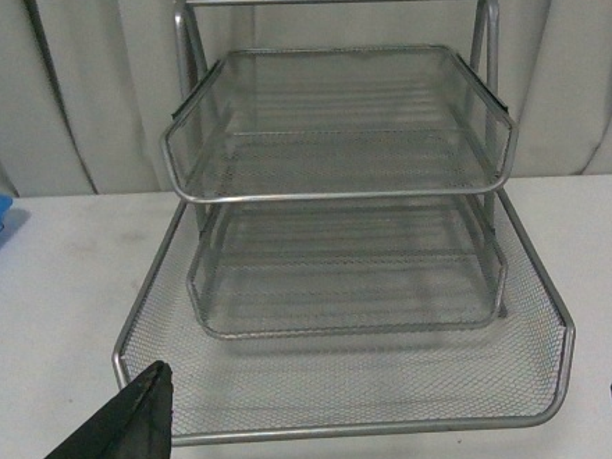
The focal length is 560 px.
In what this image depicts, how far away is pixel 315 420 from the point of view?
1.096 feet

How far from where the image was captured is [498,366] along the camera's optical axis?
32.9 centimetres

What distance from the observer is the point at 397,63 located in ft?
2.185

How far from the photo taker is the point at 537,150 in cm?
72.9

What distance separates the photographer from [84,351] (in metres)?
0.505

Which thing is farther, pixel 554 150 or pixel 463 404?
pixel 554 150

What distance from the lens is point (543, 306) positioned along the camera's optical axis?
0.334 meters

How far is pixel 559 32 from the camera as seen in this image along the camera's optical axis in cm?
64.2

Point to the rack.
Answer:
(345, 196)

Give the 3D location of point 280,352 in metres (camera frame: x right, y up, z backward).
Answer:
(-0.022, -0.108, -0.485)

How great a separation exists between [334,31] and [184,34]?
213mm

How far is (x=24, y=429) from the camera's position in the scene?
43.1 cm

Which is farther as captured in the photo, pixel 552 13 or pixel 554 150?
pixel 554 150

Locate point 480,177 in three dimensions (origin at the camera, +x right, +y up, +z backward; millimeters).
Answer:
(138, 41, -431)

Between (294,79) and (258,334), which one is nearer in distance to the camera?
(258,334)

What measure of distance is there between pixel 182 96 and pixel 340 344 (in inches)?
10.76

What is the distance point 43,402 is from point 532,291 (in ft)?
1.270

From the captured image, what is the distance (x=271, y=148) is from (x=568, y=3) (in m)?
0.389
